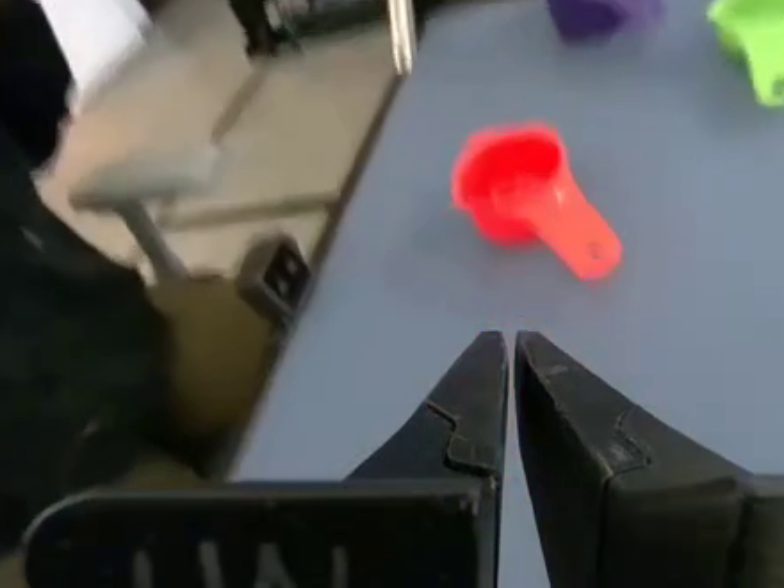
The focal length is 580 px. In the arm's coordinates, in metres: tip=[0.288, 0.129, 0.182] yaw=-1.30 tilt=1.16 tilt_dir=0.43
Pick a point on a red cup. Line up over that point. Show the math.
Red cup: pixel (522, 198)
Going straight down, the gripper lands: below the image
Error right in the image ≈ -0.025 m
Error up in the image ≈ 0.220 m
Image right, in the arm's axes = (cos(yaw), sin(yaw)) = (cos(-1.30), sin(-1.30)) = (0.267, -0.964)
Image up, in the arm's axes = (-sin(yaw), cos(yaw)) = (0.964, 0.267)
Move = error right × image right + error up × image up = -0.025 × (0.267, -0.964) + 0.220 × (0.964, 0.267) = (0.205, 0.083) m
Target = tip + move = (0.288, 0.129) + (0.205, 0.083) = (0.493, 0.212) m
Distance to move = √(0.205² + 0.083²) = 0.221 m
Lined up already (within 0.02 m)? 0.221 ≥ 0.02, so no
